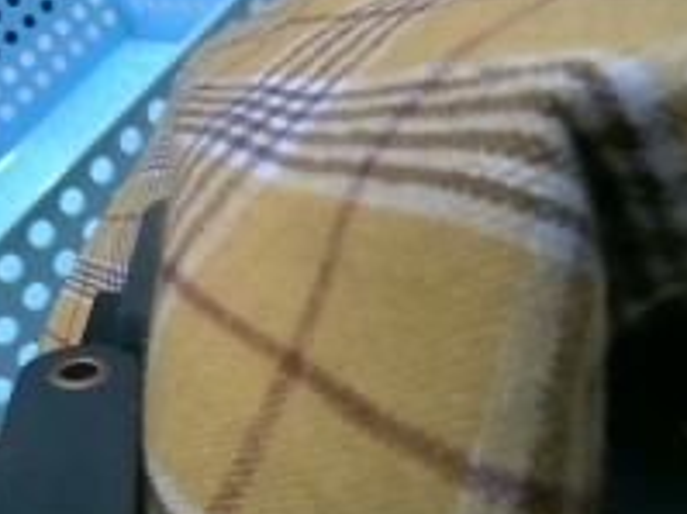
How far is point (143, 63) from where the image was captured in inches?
17.13

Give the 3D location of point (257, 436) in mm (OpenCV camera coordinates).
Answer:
(-7, 15, 62)

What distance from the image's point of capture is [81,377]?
8.0cm

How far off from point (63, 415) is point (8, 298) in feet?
0.586

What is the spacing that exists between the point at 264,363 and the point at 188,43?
0.699 ft

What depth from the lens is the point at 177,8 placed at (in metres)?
0.419

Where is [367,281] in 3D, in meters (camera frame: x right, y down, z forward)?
(0.002, 0.002, 0.061)

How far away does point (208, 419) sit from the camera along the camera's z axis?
65mm

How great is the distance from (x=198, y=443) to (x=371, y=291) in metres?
0.020

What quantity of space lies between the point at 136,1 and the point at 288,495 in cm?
43.3

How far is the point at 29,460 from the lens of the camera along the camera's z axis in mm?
65

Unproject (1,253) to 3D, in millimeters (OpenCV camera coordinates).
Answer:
(-107, -1, 222)

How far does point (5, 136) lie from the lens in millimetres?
410

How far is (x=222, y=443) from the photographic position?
0.063 m

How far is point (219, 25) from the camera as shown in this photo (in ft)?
0.861

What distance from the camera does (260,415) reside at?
0.205ft

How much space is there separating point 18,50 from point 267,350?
40.4 cm
